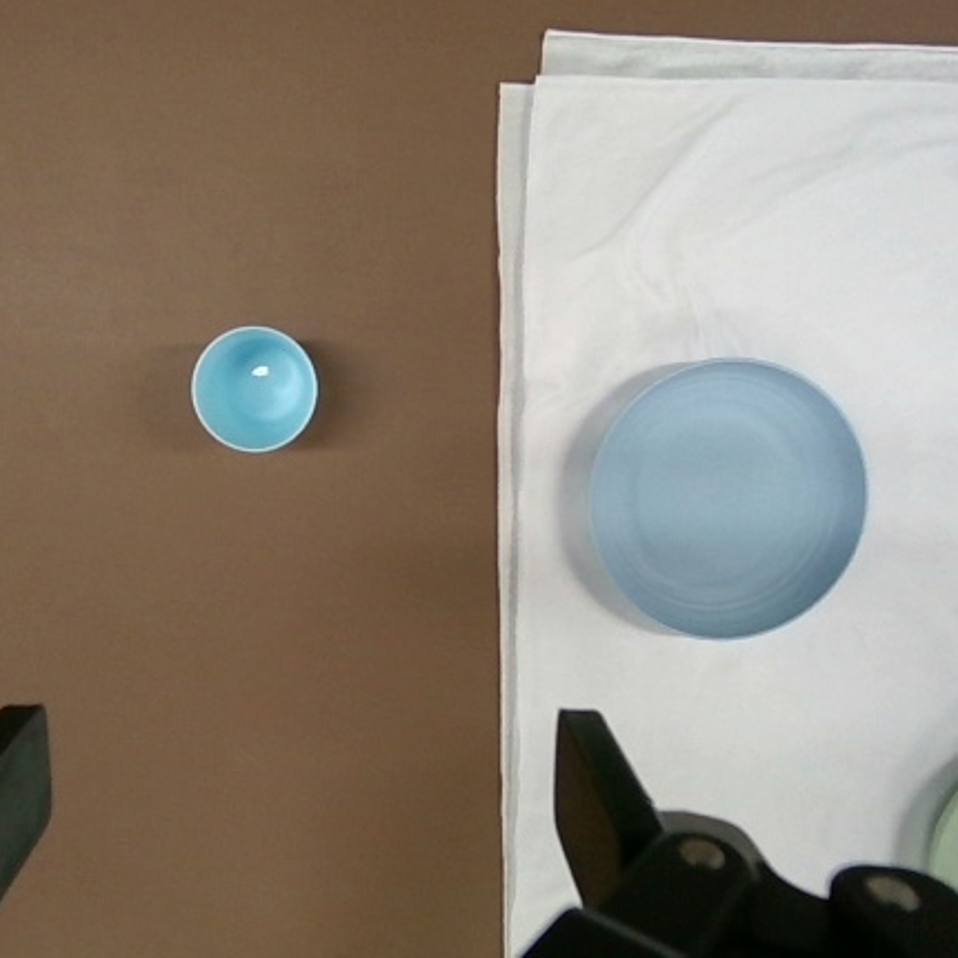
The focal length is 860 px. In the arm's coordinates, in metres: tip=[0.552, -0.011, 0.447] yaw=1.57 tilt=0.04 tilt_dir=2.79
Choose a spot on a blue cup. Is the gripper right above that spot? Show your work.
Blue cup: pixel (252, 387)
Spot straight below the gripper: (335, 487)
Offset right in the picture: about -0.055 m
Offset up in the picture: about 0.072 m
Picture right, in the arm's axes = (cos(yaw), sin(yaw)) = (cos(1.57), sin(1.57)) = (0.001, 1.000)
Picture up, in the arm's axes = (-sin(yaw), cos(yaw)) = (-1.000, 0.001)
Move = offset right * picture right + offset up * picture up = -0.055 * (0.001, 1.000) + 0.072 * (-1.000, 0.001) = (-0.072, -0.055) m
Goal = tip + move = (0.552, -0.011) + (-0.072, -0.055) = (0.480, -0.066) m
Distance to move = sqrt((-0.072)^2 + (-0.055)^2) = 0.091 m
Lined up (within 0.02 m)? 0.091 >= 0.02, so no
